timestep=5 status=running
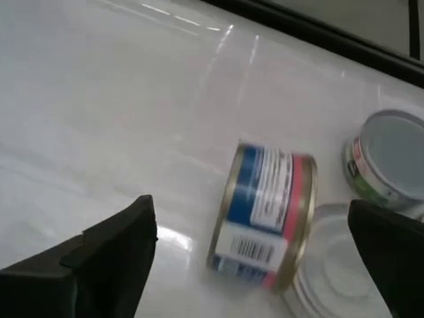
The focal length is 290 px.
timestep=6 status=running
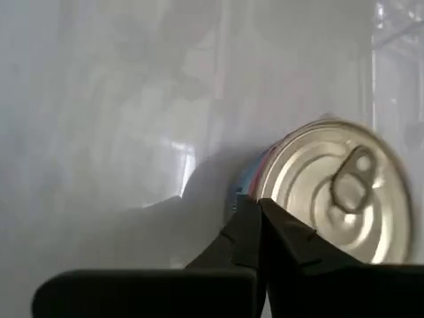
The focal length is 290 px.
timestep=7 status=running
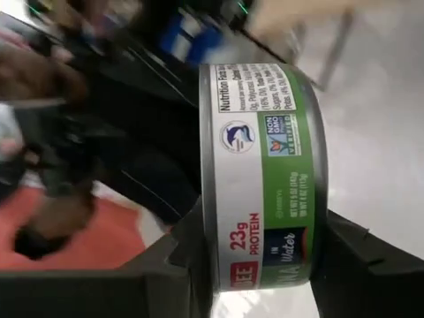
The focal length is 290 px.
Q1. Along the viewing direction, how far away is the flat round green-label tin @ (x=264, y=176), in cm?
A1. Looks like 7.4 cm.

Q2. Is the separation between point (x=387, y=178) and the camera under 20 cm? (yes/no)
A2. No.

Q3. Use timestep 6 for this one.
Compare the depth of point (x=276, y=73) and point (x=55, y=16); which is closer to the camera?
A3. Point (x=55, y=16) is closer.

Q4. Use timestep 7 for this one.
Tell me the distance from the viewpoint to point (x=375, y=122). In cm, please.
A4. That's 33.4 cm.

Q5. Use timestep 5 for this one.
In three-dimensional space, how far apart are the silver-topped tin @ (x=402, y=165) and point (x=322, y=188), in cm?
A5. My estimate is 6.2 cm.

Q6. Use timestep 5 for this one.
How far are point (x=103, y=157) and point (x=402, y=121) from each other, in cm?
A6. Best guess: 24.4 cm.

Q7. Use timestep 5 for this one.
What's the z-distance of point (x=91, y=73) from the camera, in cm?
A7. Maybe 26.0 cm.

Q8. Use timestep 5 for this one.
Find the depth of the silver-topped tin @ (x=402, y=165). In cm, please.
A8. About 21.0 cm.

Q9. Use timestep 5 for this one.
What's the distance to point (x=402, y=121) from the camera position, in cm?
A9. Roughly 22.7 cm from the viewpoint.

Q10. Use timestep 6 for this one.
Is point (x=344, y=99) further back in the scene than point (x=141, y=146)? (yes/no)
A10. Yes.

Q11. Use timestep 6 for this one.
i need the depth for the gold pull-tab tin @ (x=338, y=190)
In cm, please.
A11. The gold pull-tab tin @ (x=338, y=190) sits about 12.0 cm away.

